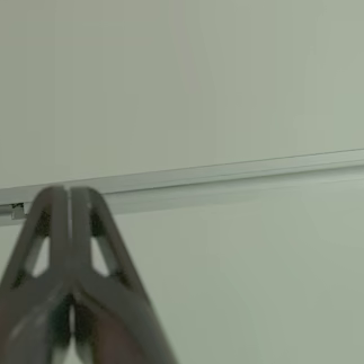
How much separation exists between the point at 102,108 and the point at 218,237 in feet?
0.985

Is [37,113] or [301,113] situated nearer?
[37,113]

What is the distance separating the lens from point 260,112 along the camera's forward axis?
0.815 meters

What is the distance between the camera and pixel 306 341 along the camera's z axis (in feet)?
3.546

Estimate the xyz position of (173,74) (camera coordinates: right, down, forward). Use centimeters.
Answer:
(-1.3, -14.4, 74.8)

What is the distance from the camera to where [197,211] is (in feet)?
2.880

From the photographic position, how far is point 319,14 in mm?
762

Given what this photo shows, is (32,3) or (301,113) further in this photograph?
(301,113)

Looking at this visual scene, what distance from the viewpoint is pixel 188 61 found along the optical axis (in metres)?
0.744

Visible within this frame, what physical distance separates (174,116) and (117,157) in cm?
9.8

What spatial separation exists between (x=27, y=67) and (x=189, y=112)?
0.234 metres

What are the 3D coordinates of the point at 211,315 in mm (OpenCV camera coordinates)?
(48, 233, 996)

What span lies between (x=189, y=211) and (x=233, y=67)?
0.235 metres

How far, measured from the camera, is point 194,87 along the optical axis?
30.13 inches

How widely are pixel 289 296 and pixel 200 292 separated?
16.4 centimetres

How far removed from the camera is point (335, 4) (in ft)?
2.499

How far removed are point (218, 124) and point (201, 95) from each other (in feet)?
0.177

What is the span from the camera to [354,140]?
883mm

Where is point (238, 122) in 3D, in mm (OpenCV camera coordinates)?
(78, -86, 813)

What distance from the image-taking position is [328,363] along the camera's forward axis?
1.128 metres
